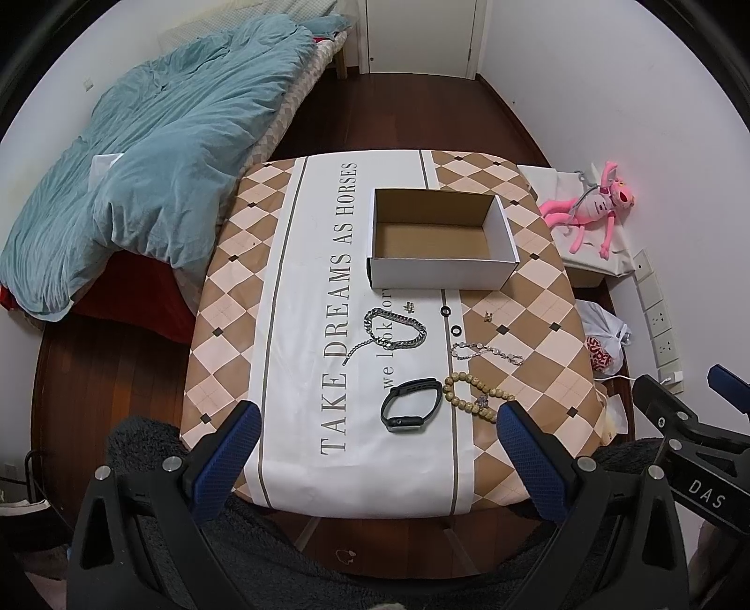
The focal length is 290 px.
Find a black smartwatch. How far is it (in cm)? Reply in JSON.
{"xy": [407, 422], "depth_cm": 28.8}
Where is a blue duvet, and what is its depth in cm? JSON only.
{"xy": [186, 121], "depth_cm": 36.0}
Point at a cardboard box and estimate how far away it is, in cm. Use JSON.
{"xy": [431, 238], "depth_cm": 40.9}
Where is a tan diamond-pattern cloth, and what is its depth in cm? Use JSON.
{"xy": [535, 318], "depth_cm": 35.5}
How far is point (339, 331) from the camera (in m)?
0.354
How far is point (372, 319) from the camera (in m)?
0.361
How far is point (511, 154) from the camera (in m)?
1.200
